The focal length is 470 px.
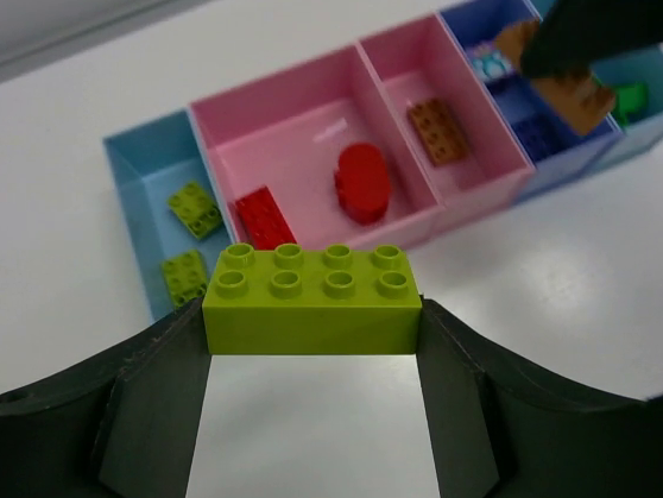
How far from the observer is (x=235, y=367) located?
1.242ft

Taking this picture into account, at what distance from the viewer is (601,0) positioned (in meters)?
0.195

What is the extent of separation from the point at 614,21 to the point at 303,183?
27.4cm

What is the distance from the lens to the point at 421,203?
377 millimetres

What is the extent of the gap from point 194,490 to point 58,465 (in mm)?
331

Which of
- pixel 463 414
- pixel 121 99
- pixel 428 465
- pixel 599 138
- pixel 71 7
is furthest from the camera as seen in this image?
pixel 71 7

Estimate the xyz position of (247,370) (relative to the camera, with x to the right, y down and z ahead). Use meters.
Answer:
(-0.068, 0.098, 0.377)

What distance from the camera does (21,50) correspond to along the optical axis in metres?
0.501

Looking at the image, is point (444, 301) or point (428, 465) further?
point (444, 301)

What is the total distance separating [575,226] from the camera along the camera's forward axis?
1.311 feet

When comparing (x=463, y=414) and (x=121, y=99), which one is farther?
(x=121, y=99)

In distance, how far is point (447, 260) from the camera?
397mm

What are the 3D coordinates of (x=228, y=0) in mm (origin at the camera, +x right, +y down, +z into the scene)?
(-112, -270, 505)

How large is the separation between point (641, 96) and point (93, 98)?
0.514 metres

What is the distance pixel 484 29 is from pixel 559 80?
249mm

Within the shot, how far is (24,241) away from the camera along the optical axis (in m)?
0.426

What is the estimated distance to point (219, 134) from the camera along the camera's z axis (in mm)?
424

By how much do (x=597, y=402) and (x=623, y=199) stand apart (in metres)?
0.410

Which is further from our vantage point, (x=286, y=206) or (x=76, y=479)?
(x=286, y=206)

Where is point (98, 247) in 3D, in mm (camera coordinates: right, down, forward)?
(-210, -1, 419)

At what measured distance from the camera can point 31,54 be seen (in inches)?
19.62

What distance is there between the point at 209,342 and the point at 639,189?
418mm

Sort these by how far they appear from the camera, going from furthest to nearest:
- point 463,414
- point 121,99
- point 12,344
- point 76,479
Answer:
point 121,99, point 12,344, point 463,414, point 76,479
